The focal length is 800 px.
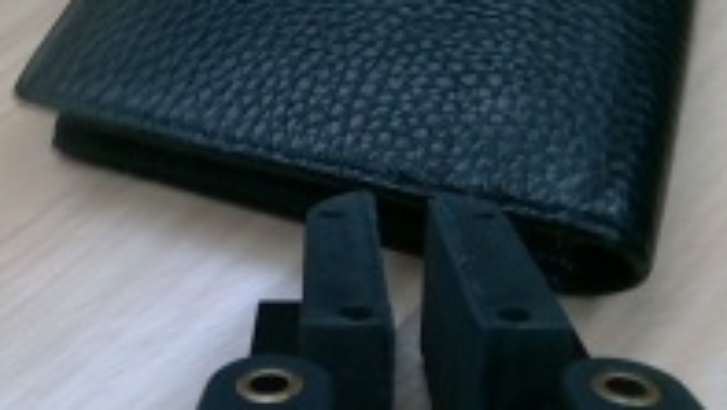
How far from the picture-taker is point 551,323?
2.91 inches

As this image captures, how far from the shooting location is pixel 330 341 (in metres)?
0.073

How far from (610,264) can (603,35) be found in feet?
0.121

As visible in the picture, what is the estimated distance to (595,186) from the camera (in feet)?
0.317

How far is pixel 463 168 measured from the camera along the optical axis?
9.8cm

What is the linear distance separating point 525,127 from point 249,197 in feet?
0.149

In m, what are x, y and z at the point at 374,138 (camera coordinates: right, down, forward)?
(0.001, -0.008, 0.101)

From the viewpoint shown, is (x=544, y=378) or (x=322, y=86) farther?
(x=322, y=86)

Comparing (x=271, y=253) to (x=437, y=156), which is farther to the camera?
(x=271, y=253)

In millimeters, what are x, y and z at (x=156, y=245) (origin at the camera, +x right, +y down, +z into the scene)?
(-32, 6, 124)

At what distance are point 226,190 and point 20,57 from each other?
53 millimetres

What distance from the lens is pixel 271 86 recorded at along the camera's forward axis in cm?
12.2

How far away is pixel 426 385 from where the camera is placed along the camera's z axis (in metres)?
0.096

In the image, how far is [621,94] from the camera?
0.397 ft

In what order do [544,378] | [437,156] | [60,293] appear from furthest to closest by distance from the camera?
[60,293], [437,156], [544,378]

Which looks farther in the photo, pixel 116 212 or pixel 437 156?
pixel 116 212

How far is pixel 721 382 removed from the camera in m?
0.111

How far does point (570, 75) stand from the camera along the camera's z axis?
0.114 meters

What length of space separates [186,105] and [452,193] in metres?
0.047

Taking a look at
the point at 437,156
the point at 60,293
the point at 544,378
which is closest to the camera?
the point at 544,378

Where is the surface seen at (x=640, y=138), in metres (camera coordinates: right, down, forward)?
(0.040, -0.010, 0.117)
